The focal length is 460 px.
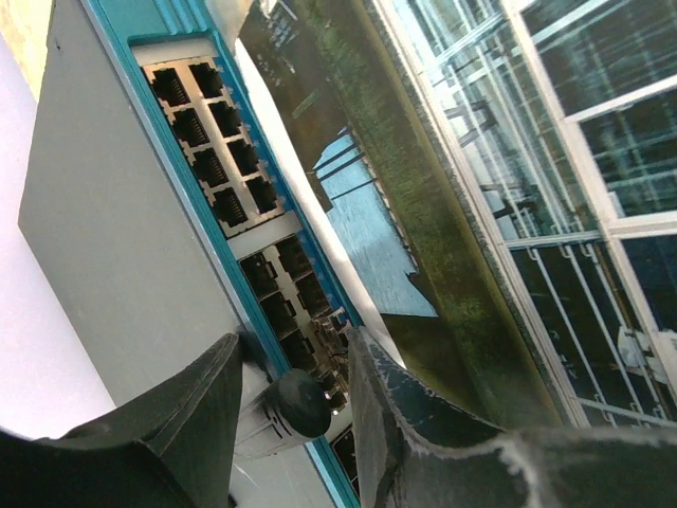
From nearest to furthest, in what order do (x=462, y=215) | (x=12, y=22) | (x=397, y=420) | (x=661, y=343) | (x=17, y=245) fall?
(x=397, y=420) < (x=661, y=343) < (x=462, y=215) < (x=12, y=22) < (x=17, y=245)

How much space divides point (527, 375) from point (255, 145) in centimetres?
11.1

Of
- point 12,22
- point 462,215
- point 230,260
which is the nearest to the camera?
point 462,215

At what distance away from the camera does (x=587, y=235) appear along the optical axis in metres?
0.098

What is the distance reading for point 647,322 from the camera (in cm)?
9.6

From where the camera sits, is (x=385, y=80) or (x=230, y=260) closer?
(x=385, y=80)

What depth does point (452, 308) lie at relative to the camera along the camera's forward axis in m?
0.131

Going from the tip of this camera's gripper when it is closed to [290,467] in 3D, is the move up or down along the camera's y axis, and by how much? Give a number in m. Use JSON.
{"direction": "down", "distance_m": 0.049}

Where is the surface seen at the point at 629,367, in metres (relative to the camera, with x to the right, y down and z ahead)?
(0.065, 0.026, 0.103)

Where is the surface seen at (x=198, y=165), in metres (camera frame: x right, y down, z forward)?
(-0.045, -0.028, 0.144)

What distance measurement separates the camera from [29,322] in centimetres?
35.0

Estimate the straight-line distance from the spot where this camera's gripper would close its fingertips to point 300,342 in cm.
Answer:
0.4

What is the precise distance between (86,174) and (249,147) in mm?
81

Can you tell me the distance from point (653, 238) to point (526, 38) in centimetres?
4.6

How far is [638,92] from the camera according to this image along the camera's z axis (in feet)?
0.266

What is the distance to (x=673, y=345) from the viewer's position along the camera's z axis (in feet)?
0.310

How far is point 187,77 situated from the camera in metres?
0.145

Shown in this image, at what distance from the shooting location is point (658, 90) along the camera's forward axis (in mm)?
79

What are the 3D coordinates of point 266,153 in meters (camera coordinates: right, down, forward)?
(-0.026, -0.035, 0.159)

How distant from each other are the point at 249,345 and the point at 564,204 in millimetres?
97

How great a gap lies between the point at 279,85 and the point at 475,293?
90mm

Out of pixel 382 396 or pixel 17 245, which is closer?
pixel 382 396

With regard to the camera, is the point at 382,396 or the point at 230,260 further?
the point at 230,260

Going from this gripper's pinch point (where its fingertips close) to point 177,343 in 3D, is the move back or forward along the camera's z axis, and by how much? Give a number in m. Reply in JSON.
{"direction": "forward", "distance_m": 0.044}

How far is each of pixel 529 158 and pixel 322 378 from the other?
90 mm

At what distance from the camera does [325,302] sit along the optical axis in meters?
0.160

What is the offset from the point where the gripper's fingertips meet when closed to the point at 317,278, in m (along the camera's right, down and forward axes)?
(0.005, -0.018, 0.013)
